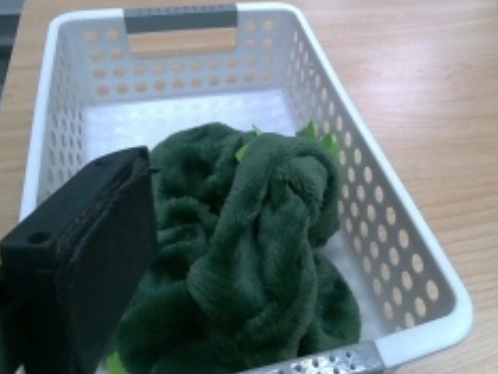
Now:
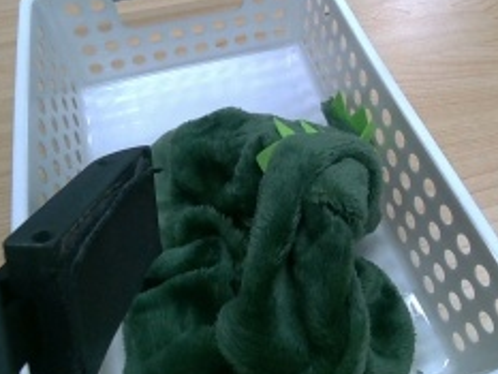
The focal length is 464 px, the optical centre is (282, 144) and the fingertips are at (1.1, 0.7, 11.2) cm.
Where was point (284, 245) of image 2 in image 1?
[251, 212]
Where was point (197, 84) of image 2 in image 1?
[190, 114]
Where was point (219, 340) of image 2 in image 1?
[189, 284]
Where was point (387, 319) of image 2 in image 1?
[337, 307]
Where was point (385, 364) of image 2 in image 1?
[332, 341]
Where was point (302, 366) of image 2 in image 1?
[257, 311]
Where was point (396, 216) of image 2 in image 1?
[353, 228]
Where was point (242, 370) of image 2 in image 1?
[207, 307]
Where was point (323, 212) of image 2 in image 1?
[285, 189]
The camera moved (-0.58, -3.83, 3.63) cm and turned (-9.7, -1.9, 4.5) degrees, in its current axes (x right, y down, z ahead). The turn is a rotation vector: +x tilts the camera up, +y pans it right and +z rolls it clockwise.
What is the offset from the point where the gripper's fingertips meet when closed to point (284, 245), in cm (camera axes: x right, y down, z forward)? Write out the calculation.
In image 1: (251, 212)
Lens distortion: small
Corrected for the turn = (251, 212) rotated by (9.7, 1.9, -4.5) degrees = (269, 135)
Shift in y = 135 - 245 = -110 px
Pixels from centre = 135 - 144 = -9 px
Depth = (focal length * move down - pixels from centre * move ahead) / shift = (464 * (-3.83) - (-9) * 3.63) / (-110) = (-1777.12 - (-32.67)) / (-110) = -1744.45 / (-110) = 15.9 cm
Right of the camera = (x - centre x) * depth / focal length = (284 - 282) * 15.9 / 464 = 0.1 cm
Down from the camera = (y - centre y) * depth / focal length = (245 - 144) * 15.9 / 464 = 3.5 cm
From the fingertips = (right, down, depth) - fingertips = (0.1, 3.5, 15.9) - (1.1, 0.7, 11.2) = (-1.0, 2.8, 4.7) cm
Would the fingertips close on that exact spot? no
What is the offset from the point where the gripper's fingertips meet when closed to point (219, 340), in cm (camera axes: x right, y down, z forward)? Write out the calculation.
In image 1: (189, 284)
Lens distortion: small
Corrected for the turn = (189, 284) rotated by (9.7, 1.9, -4.5) degrees = (216, 207)
Shift in y = 207 - 340 = -133 px
Pixels from centre = 207 - 144 = 63 px
Depth = (focal length * move down - pixels from centre * move ahead) / shift = (464 * (-3.83) - 63 * 3.63) / (-133) = (-1777.12 - 228.69) / (-133) = -2005.81 / (-133) = 15.1 cm
Right of the camera = (x - centre x) * depth / focal length = (219 - 282) * 15.1 / 464 = -2.1 cm
Down from the camera = (y - centre y) * depth / focal length = (340 - 144) * 15.1 / 464 = 6.4 cm
From the fingertips = (right, down, depth) - fingertips = (-2.1, 6.4, 15.1) - (1.1, 0.7, 11.2) = (-3.2, 5.7, 3.9) cm
Would the fingertips close on that exact spot? no
